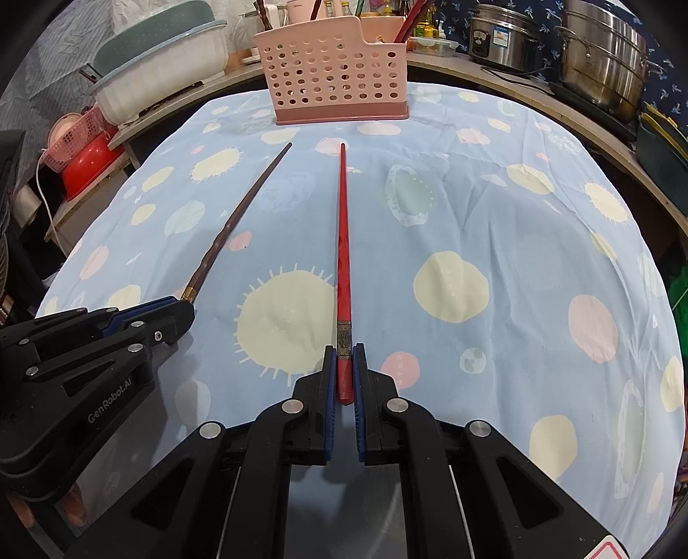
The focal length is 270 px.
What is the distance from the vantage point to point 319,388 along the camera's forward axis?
0.292ft

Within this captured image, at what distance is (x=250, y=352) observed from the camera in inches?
5.19

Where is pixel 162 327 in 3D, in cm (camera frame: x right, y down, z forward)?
(-9.4, 2.0, 11.2)

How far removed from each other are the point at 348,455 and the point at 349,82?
35.6 centimetres

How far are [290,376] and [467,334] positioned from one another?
0.09 metres

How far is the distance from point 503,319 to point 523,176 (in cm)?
16.0

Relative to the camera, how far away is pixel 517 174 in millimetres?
195

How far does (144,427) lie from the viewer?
0.10 m

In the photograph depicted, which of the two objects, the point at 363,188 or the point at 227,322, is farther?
the point at 363,188

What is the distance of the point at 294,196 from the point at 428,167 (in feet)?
0.39

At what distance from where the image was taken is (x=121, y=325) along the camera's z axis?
3.80 inches

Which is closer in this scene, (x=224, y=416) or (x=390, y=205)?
(x=224, y=416)

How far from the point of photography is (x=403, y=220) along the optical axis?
0.572 ft

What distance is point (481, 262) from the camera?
149mm

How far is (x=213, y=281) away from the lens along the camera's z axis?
16.2 centimetres

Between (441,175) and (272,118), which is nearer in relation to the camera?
(441,175)

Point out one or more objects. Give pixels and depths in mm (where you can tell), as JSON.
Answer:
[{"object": "holder", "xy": [336, 71], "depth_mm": 240}, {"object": "brown chopstick", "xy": [233, 220], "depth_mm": 194}, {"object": "rice cooker", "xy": [499, 38]}, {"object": "red chopstick", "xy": [342, 240], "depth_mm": 166}, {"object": "pink basket", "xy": [71, 142]}]

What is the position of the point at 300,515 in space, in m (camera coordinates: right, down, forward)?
(-0.019, 0.098, 0.083)
